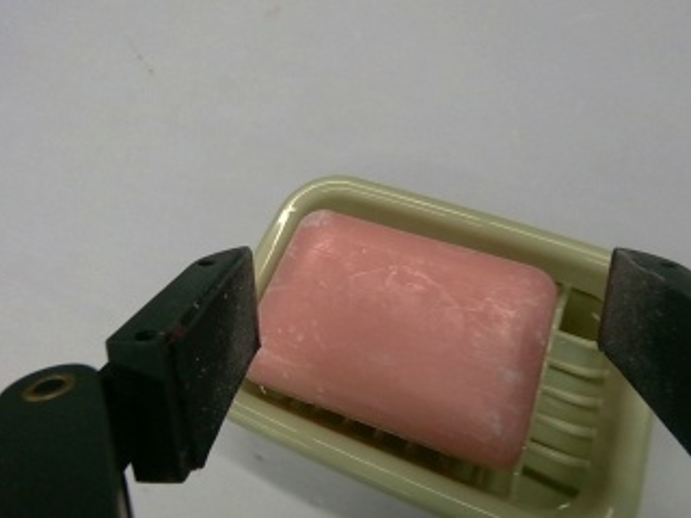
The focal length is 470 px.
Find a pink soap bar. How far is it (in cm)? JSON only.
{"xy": [404, 318], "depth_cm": 12.3}
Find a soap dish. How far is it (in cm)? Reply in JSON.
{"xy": [577, 475], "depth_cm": 12.2}
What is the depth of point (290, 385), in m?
0.123
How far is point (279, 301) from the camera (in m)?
0.128
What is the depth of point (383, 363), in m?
0.118
